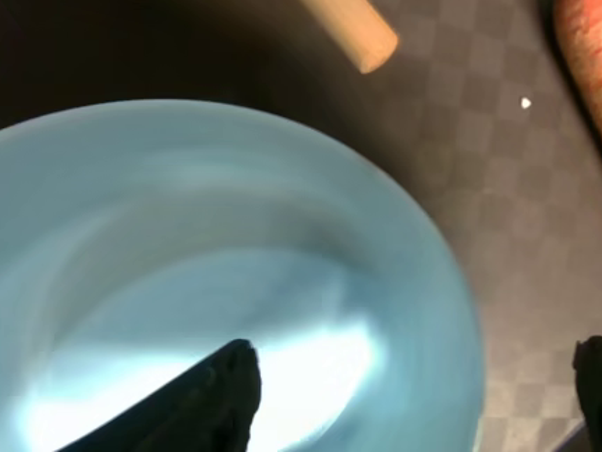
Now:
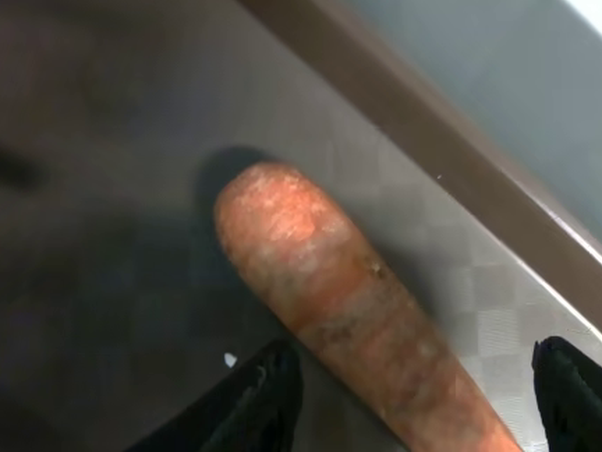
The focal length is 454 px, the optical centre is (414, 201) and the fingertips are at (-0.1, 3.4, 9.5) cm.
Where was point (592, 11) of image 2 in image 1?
out of view
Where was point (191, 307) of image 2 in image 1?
[507, 57]
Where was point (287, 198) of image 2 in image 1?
out of view
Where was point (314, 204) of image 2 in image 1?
out of view
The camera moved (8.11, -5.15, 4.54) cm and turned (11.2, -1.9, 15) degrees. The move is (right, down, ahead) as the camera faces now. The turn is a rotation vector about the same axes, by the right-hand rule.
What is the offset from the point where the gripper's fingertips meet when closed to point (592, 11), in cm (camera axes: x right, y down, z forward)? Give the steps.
In image 1: out of view, so can't triangulate
Estimated depth ≈ 8.8 cm
Right of the camera = (x - centre x) × depth / focal length = (592 - 414) × 8.8 / 454 = 3.5 cm
Down from the camera = (y - centre y) × depth / focal length = (11 - 201) × 8.8 / 454 = -3.7 cm
From the fingertips = (right, down, depth) - fingertips = (3.5, -3.7, 8.8) - (-0.1, 3.4, 9.5) = (3.6, -7.1, -0.7) cm
Between the fingers? no
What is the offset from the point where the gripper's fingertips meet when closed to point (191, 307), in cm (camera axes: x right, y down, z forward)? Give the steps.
In image 1: (507, 57)
Lens distortion: small
Without the rotation = (507, 57) rotated by (-11.2, 1.9, -15) degrees = (490, 129)
Shift in x = 490 - 191 = 299 px
Pixels from centre = 490 - 414 = 76 px
Depth = (focal length × move right - pixels from centre × move ahead) / shift = (454 × 8.11 - 76 × 4.54) / 299 = (3681.94 - 345.04) / 299 = 3336.9 / 299 = 11.2 cm
Right of the camera = (x - centre x) × depth / focal length = (191 - 414) × 11.2 / 454 = -5.5 cm
Down from the camera = (y - centre y) × depth / focal length = (307 - 201) × 11.2 / 454 = 2.6 cm
From the fingertips = (right, down, depth) - fingertips = (-5.5, 2.6, 11.2) - (-0.1, 3.4, 9.5) = (-5.4, -0.8, 1.7) cm
Between the fingers? no
